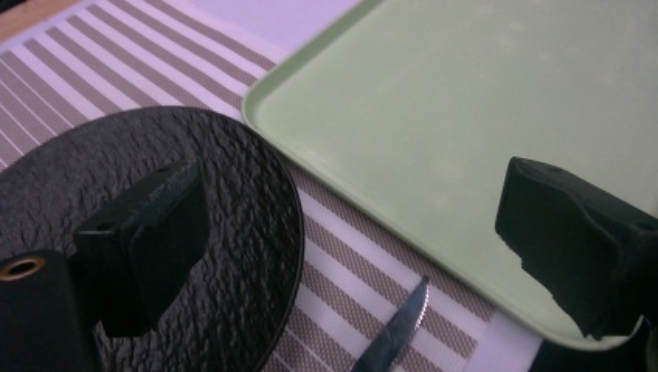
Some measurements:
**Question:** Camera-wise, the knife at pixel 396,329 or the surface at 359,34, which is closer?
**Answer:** knife at pixel 396,329

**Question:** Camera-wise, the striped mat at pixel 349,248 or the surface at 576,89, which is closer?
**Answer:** striped mat at pixel 349,248

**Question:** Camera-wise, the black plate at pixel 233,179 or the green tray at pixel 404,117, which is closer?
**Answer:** black plate

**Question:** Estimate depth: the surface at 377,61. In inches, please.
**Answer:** 10.9

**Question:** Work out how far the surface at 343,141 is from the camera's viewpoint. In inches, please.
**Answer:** 9.3

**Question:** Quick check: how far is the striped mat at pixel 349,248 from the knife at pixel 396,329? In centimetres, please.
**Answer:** 5.1

